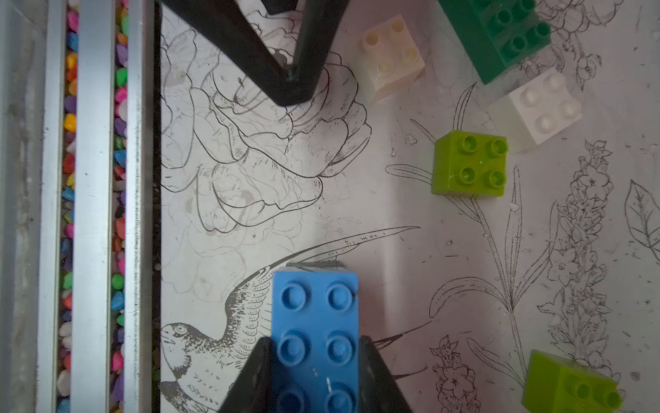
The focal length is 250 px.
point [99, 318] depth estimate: 14 cm
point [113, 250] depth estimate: 14 cm
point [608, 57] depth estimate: 18 cm
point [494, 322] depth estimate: 16 cm
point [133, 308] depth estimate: 14 cm
